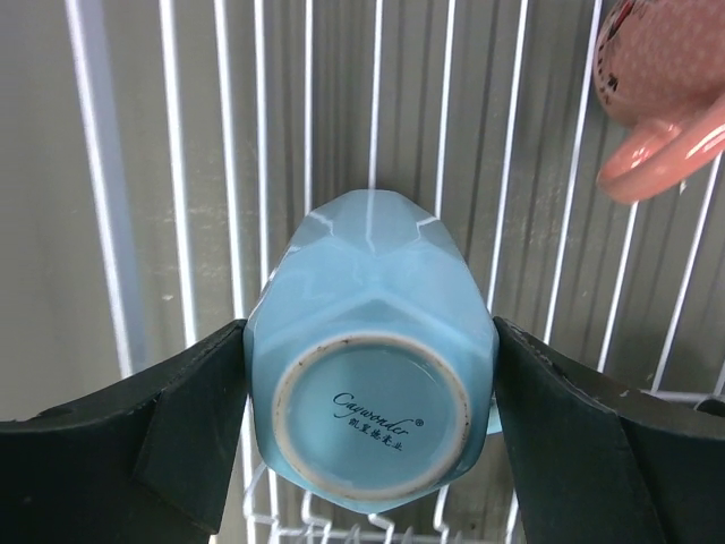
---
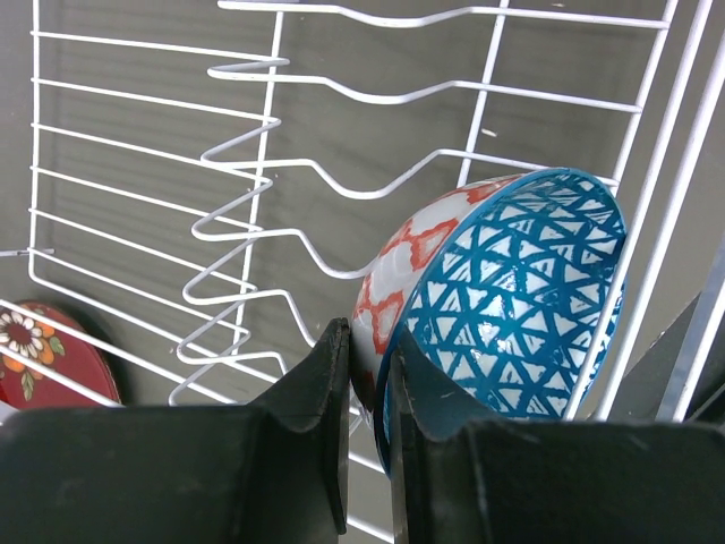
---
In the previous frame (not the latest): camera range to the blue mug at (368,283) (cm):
10.8
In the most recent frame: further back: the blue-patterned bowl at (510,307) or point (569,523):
blue-patterned bowl at (510,307)
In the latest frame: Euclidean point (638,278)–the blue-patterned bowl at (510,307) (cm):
7.0
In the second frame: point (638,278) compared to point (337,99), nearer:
point (638,278)
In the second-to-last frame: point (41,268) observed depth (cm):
24.5
